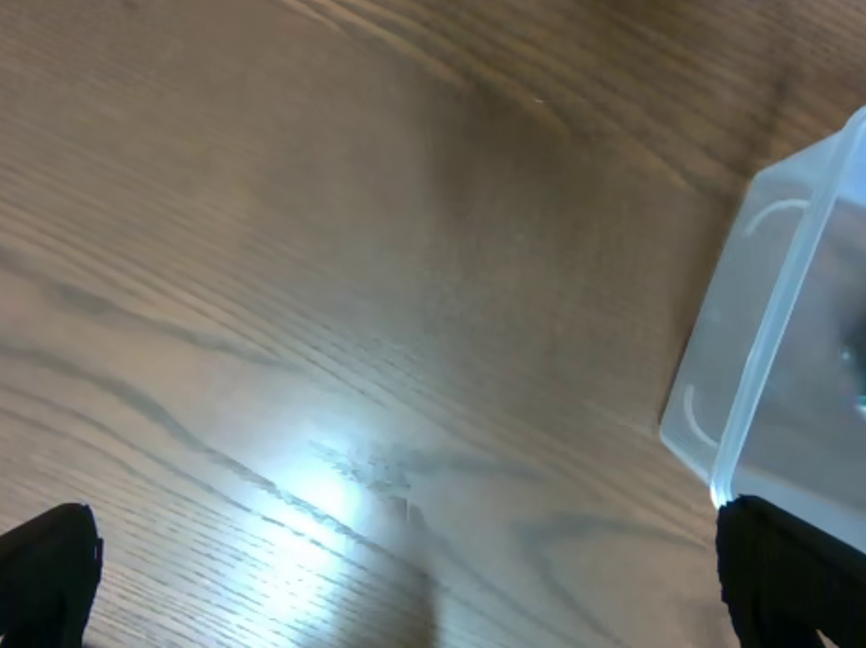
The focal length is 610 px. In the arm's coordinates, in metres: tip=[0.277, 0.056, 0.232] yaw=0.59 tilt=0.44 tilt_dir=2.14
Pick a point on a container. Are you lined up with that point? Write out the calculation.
Container: pixel (777, 324)
Where the gripper would land: (421, 366)
Offset right in the image ≈ 0.141 m
Offset up in the image ≈ 0.029 m
Image right, in the arm's axes = (cos(yaw), sin(yaw)) = (cos(0.59), sin(0.59)) = (0.831, 0.556)
Image up, in the arm's axes = (-sin(yaw), cos(yaw)) = (-0.556, 0.831)
Move = offset right × image right + offset up × image up = 0.141 × (0.831, 0.556) + 0.029 × (-0.556, 0.831) = (0.101, 0.102) m
Goal = tip + move = (0.277, 0.056) + (0.101, 0.102) = (0.378, 0.158) m
Length of the move = √(0.101² + 0.102²) = 0.144 m
Lined up (within 0.02 m)? 0.144 ≥ 0.02, so no
